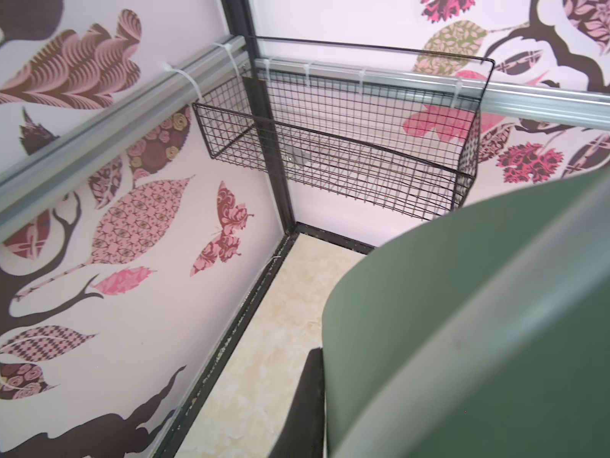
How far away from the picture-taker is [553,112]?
288 millimetres

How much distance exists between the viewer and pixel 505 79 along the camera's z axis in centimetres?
31.7

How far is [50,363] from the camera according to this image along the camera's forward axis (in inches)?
13.25

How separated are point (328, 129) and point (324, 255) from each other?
1.024 ft

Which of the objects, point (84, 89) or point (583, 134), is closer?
point (84, 89)

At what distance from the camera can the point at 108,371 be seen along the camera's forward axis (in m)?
0.408

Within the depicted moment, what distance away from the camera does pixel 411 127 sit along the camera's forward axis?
1.384 ft

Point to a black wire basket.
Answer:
(353, 166)

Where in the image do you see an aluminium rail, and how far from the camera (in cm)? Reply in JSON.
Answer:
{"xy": [551, 102], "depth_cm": 28.3}

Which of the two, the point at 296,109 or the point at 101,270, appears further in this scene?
the point at 296,109

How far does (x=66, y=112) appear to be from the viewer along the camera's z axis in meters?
0.273

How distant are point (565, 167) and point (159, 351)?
735 millimetres

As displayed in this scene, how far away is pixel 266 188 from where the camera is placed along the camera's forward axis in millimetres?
638

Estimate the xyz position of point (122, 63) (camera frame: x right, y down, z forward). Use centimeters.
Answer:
(-20.4, -17.4, 30.1)

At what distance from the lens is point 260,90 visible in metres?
0.466

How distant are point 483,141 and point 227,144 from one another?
0.420 metres

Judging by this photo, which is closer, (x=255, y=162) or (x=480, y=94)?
(x=480, y=94)

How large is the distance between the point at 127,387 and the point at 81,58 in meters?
0.437

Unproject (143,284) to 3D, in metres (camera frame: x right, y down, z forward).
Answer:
(-0.242, 0.078, 0.415)
